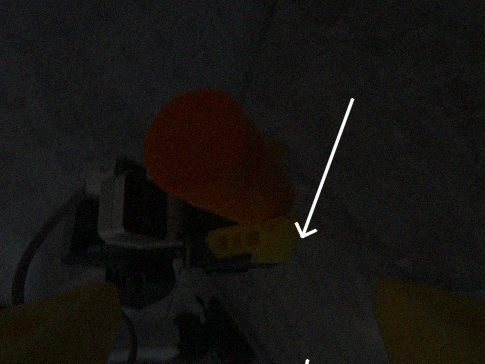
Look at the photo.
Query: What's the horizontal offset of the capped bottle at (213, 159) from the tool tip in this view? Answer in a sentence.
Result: The lateral offset of the capped bottle at (213, 159) from the gripper fingertips is 1.3 cm left.
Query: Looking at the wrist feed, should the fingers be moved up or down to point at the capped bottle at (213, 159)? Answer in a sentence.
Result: To line up on the capped bottle at (213, 159), the camera view shows the gripper should go up.
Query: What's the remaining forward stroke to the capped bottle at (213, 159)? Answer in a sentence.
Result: Only counting the approach direction, the capped bottle at (213, 159) is forward of the fingertip plane by 4.6 cm.
